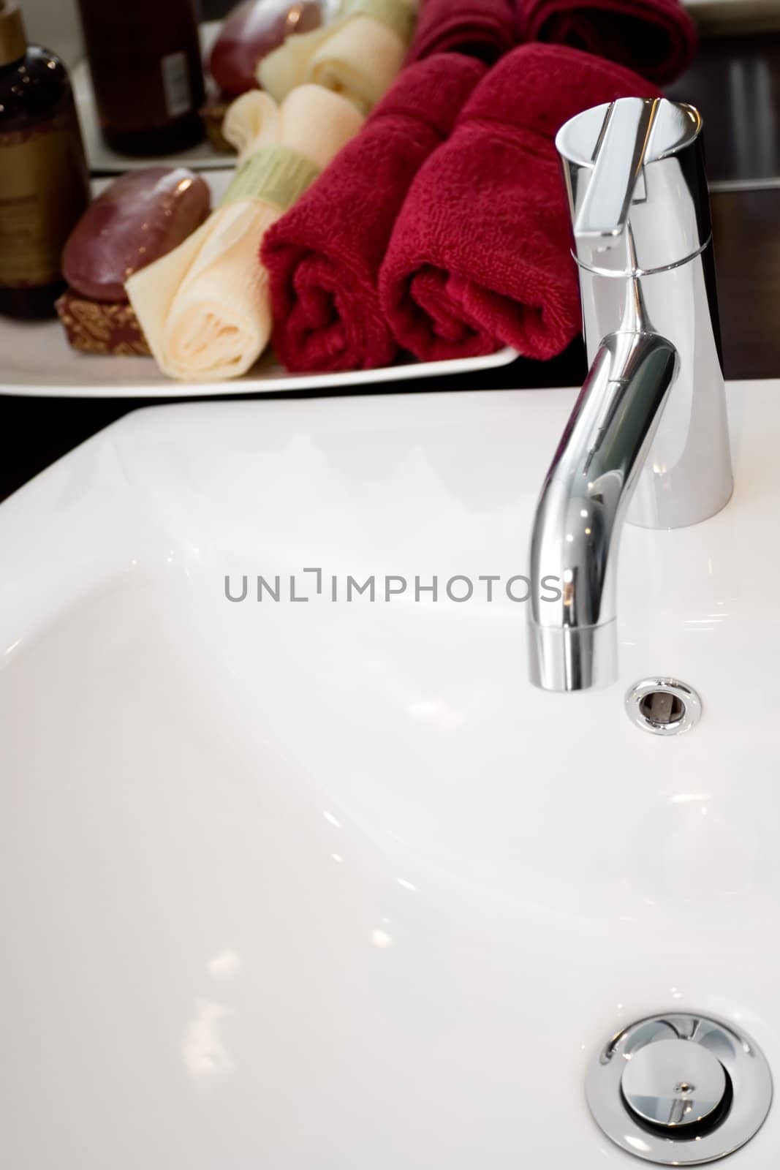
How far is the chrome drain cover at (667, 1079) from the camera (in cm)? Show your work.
Endpoints: (585, 1089), (772, 1089)
True span ~ 6.8 cm
Span in the image = 772 - 585 = 187 px
Focal length ~ 1260 px
Distance = focal length * true span / span in the image = 1260 * 6.8 / 187 = 45.8 cm
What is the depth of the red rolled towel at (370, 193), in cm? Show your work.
Endpoints: (414, 63), (320, 371)
True span ~ 16.3 cm
Span in the image = sqrt((414 - 320)**2 + (371 - 63)**2) = 322 px
Distance = focal length * true span / span in the image = 1260 * 16.3 / 322 = 63.8 cm
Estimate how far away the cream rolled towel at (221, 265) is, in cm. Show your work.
Endpoints: (303, 85), (176, 381)
True span ~ 16.8 cm
Span in the image = sqrt((303 - 176)**2 + (381 - 85)**2) = 322 px
Distance = focal length * true span / span in the image = 1260 * 16.8 / 322 = 65.7 cm
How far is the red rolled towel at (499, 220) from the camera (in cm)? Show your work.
Endpoints: (557, 46), (459, 358)
True span ~ 15.8 cm
Span in the image = sqrt((557 - 459)**2 + (358 - 46)**2) = 327 px
Distance = focal length * true span / span in the image = 1260 * 15.8 / 327 = 60.9 cm
